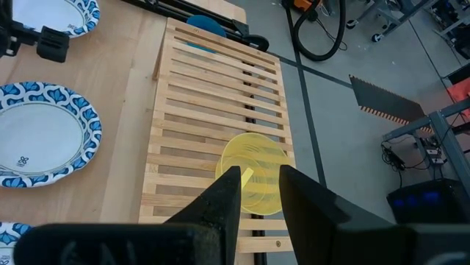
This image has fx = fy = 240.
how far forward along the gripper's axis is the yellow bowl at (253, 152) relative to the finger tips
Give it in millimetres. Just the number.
242
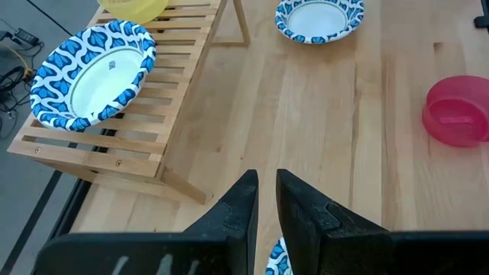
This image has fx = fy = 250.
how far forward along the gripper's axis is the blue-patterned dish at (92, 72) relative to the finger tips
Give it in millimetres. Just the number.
308
